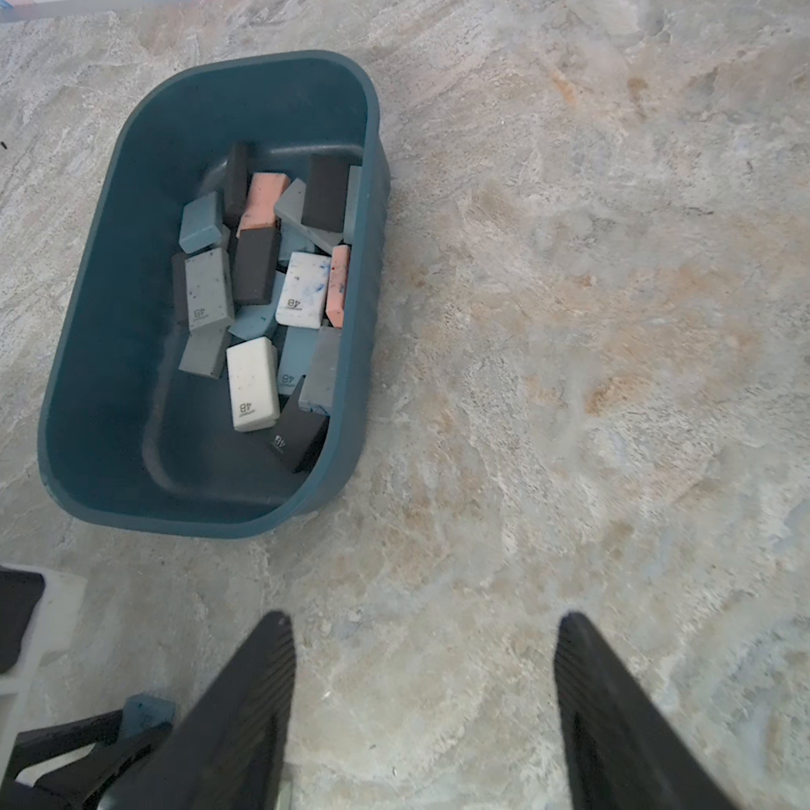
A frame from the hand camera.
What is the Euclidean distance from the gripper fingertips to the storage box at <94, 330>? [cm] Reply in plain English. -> Distance from the fingertips to the storage box at <94, 330>: 27.5cm.
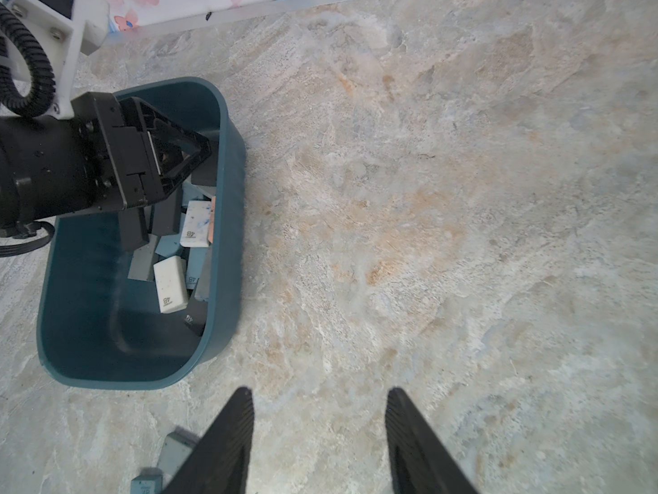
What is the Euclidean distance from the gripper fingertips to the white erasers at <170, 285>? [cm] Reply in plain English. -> Distance from the fingertips to the white erasers at <170, 285>: 23.0cm.
